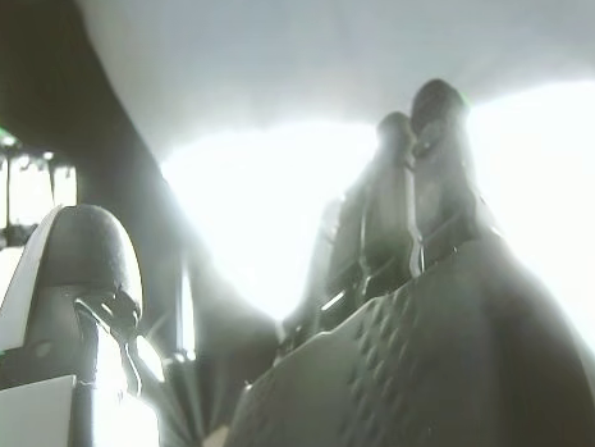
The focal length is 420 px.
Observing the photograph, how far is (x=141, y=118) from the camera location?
50.7 cm

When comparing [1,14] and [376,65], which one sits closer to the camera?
[376,65]

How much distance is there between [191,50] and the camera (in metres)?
0.421

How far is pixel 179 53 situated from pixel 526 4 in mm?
306

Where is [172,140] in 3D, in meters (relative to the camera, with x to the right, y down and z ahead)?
(-0.143, -0.095, 0.503)

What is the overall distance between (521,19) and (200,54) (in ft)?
0.910

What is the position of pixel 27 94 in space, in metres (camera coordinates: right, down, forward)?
(-0.339, -0.162, 0.563)

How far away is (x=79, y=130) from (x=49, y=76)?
6.8 centimetres

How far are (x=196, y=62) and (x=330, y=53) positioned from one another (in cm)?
14.4

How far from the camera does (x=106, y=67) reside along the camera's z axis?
488mm

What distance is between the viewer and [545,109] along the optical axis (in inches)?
11.93

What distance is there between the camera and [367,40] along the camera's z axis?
1.092ft

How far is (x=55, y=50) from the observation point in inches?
19.97

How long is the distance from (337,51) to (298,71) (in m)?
0.042

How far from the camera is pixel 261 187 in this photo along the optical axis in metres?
0.480

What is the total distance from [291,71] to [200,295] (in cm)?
40.5

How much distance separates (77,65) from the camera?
50.7cm

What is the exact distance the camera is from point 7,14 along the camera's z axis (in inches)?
18.86

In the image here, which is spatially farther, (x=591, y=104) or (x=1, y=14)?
(x=1, y=14)

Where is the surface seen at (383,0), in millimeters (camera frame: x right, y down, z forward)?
(62, -159, 311)

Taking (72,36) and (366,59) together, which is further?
(72,36)
